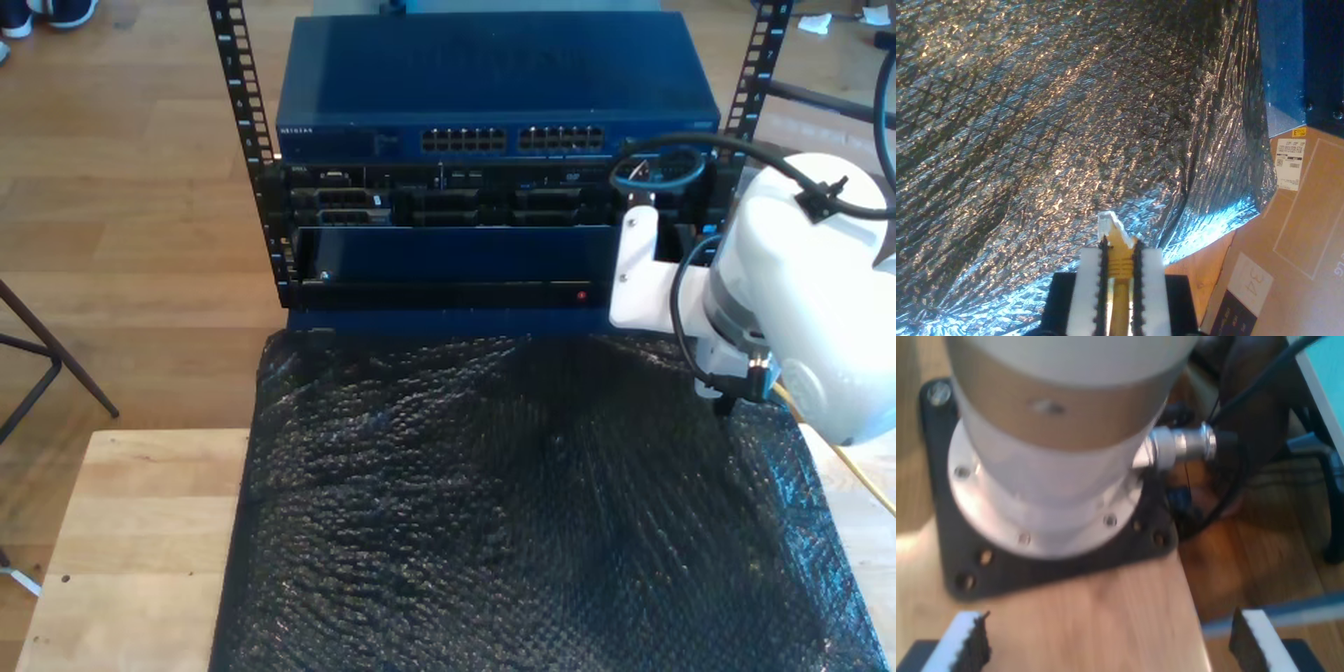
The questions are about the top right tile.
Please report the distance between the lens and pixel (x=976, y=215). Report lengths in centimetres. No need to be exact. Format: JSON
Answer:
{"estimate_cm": 25}
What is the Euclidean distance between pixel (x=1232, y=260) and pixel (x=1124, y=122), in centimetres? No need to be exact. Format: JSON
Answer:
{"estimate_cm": 199}
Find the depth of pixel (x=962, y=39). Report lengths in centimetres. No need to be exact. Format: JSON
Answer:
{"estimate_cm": 22}
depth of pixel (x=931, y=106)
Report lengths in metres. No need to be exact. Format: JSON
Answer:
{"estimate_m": 0.23}
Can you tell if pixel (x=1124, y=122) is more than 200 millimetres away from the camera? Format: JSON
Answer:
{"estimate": true}
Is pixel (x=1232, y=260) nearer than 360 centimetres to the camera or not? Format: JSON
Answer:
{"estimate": true}
